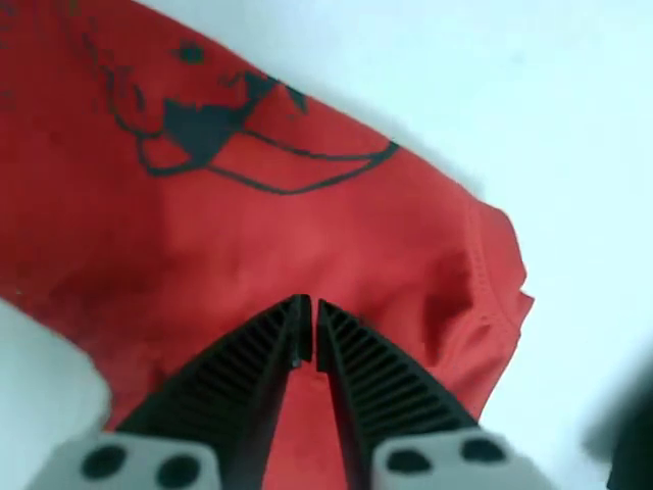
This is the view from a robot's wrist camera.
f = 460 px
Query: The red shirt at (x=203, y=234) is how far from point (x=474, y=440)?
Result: Estimated: 14.2 centimetres.
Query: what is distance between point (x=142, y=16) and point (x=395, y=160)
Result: I get 11.6 centimetres.
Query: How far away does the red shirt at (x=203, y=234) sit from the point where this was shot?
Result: Close to 19.1 centimetres.
